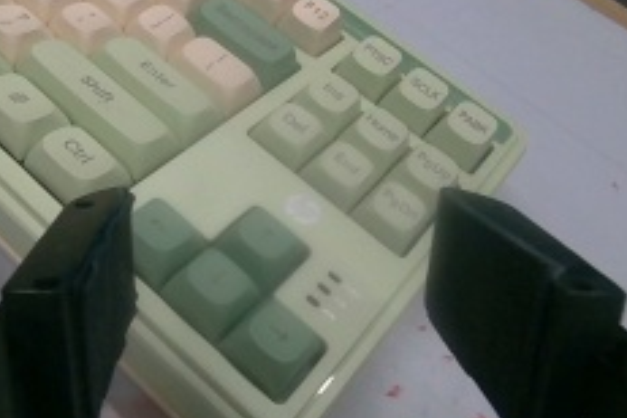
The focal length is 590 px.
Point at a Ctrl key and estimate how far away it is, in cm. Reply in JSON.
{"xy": [69, 164], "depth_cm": 14.6}
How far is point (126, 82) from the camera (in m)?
0.172
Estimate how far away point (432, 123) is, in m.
0.194
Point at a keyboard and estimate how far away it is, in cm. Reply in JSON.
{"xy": [77, 44], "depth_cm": 17.7}
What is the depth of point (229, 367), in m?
0.133
